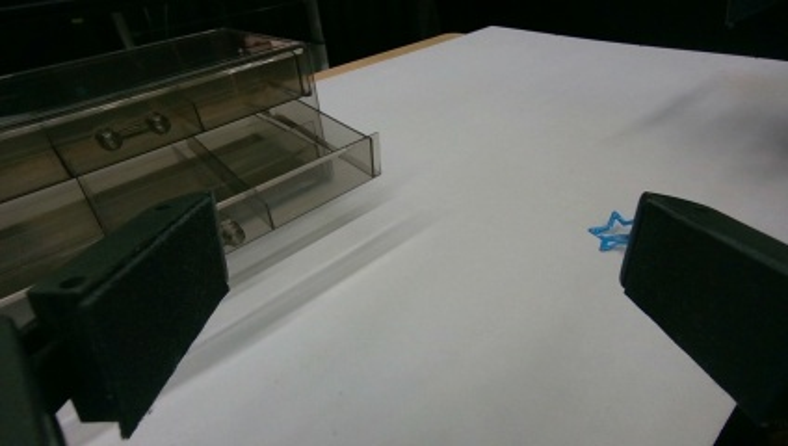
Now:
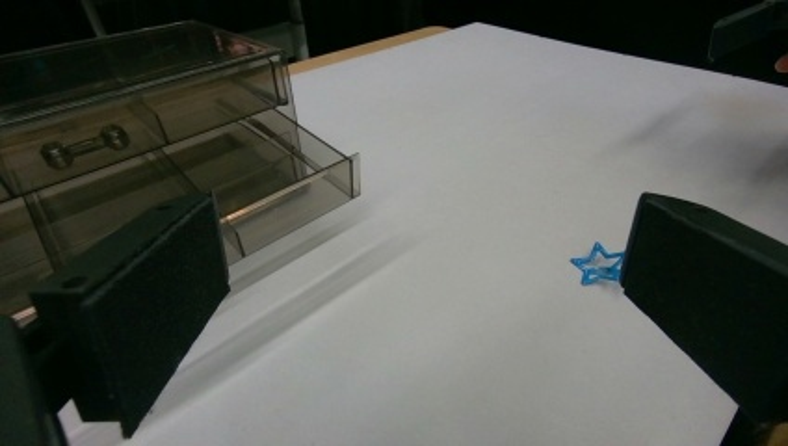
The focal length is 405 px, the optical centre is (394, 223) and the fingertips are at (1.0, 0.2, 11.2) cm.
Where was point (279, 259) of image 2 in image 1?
[306, 237]
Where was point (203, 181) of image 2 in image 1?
[234, 166]
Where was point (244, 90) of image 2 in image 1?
[270, 83]
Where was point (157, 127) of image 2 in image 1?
[193, 115]
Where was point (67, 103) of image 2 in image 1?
[116, 92]
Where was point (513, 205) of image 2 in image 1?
[530, 183]
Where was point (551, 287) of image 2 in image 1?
[568, 254]
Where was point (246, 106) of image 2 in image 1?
[272, 98]
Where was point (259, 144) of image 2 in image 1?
[282, 135]
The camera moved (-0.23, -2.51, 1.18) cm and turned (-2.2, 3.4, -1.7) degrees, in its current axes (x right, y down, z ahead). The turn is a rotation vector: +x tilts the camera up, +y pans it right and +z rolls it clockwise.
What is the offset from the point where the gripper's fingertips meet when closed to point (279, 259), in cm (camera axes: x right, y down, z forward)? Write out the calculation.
In image 1: (306, 237)
Lens distortion: small
Corrected for the turn = (306, 237) rotated by (2.2, -3.4, 1.7) degrees = (280, 219)
Shift in y = 219 - 259 = -40 px
Pixels from centre = 219 - 223 = -4 px
Depth = (focal length * move down - pixels from centre * move ahead) / shift = (405 * (-2.51) - (-4) * 1.18) / (-40) = (-1016.55 - (-4.72)) / (-40) = -1011.83 / (-40) = 25.3 cm
Right of the camera = (x - centre x) * depth / focal length = (279 - 394) * 25.3 / 405 = -7.2 cm
Down from the camera = (y - centre y) * depth / focal length = (259 - 223) * 25.3 / 405 = 2.2 cm
From the fingertips = (right, down, depth) - fingertips = (-7.2, 2.2, 25.3) - (1.0, 0.2, 11.2) = (-8.2, 2.0, 14.1) cm
Between the fingers? no
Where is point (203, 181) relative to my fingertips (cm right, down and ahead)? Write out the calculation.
In image 1: (234, 166)
Lens distortion: small
Corrected for the turn = (234, 166) rotated by (2.2, -3.4, 1.7) degrees = (206, 143)
Shift in y = 143 - 181 = -38 px
Pixels from centre = 143 - 223 = -80 px
Depth = (focal length * move down - pixels from centre * move ahead) / shift = (405 * (-2.51) - (-80) * 1.18) / (-38) = (-1016.55 - (-94.4)) / (-38) = -922.15 / (-38) = 24.3 cm
Right of the camera = (x - centre x) * depth / focal length = (203 - 394) * 24.3 / 405 = -11.5 cm
Down from the camera = (y - centre y) * depth / focal length = (181 - 223) * 24.3 / 405 = -2.5 cm
From the fingertips = (right, down, depth) - fingertips = (-11.5, -2.5, 24.3) - (1.0, 0.2, 11.2) = (-12.5, -2.7, 13.1) cm
Between the fingers? no
